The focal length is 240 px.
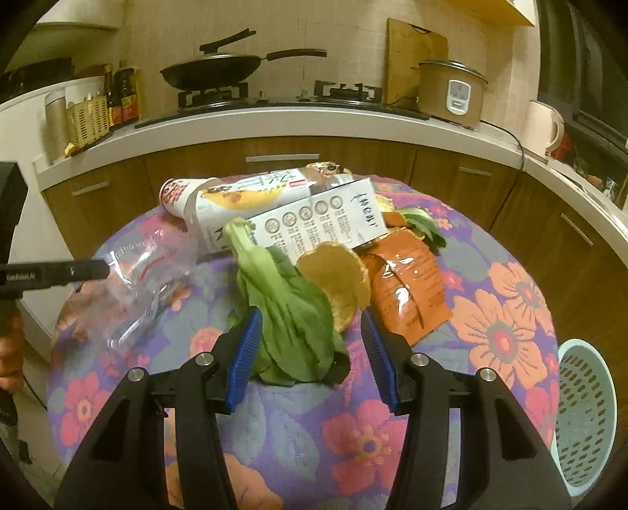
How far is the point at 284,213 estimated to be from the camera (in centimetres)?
18.6

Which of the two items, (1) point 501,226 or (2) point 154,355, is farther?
(1) point 501,226

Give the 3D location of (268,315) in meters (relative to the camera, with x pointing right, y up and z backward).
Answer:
(-0.027, -0.036, -0.139)

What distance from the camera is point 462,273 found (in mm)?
228

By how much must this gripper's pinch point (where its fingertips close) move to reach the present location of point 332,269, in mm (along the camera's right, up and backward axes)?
(12, 27, -34)

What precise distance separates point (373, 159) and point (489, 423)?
516mm

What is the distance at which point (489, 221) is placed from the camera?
25.16 inches

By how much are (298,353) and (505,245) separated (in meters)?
0.88

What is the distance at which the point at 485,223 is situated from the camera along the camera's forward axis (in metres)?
0.64

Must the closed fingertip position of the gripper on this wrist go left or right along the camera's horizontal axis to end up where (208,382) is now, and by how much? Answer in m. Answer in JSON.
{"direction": "left", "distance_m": 0.036}

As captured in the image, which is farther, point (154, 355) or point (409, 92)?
point (409, 92)

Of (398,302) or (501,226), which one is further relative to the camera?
(501,226)

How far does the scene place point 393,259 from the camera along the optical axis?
19.6 centimetres

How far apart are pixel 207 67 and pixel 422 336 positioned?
725 millimetres

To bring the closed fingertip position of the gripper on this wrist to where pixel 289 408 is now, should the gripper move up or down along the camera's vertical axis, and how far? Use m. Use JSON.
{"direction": "down", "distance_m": 0.063}

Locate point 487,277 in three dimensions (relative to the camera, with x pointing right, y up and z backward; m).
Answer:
(0.197, -0.025, -0.222)

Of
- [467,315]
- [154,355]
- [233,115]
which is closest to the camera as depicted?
[154,355]

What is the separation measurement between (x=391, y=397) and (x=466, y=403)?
30mm

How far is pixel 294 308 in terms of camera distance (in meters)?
0.14

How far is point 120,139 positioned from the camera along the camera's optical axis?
33.6 cm

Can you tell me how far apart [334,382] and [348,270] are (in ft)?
0.24

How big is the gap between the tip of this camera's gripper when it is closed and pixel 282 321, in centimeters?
2.1

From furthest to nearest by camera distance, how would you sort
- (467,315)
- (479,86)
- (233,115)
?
(479,86), (233,115), (467,315)

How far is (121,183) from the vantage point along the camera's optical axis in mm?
397

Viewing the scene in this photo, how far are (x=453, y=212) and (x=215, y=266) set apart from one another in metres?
0.34

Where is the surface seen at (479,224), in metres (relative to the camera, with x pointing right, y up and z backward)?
(0.539, 0.098, -0.646)

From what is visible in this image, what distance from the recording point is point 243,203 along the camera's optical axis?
0.22m
